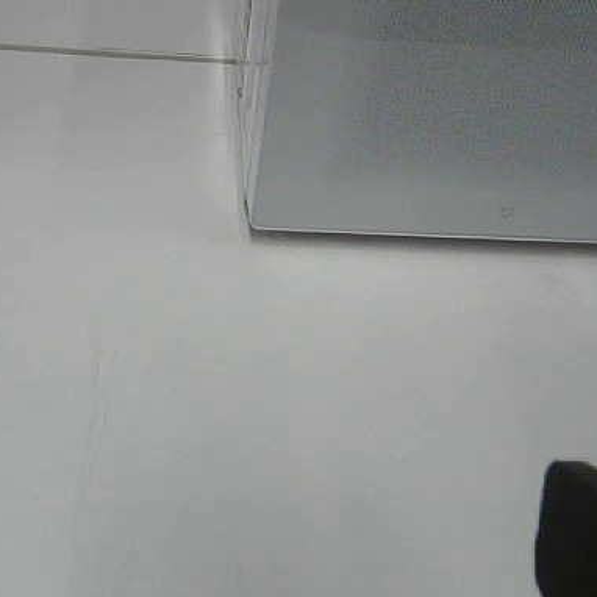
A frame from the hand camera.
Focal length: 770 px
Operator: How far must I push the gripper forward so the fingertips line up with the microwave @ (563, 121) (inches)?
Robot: Around 15.5 in forward.
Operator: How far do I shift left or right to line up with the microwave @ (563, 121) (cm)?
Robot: About 20.8 cm right.
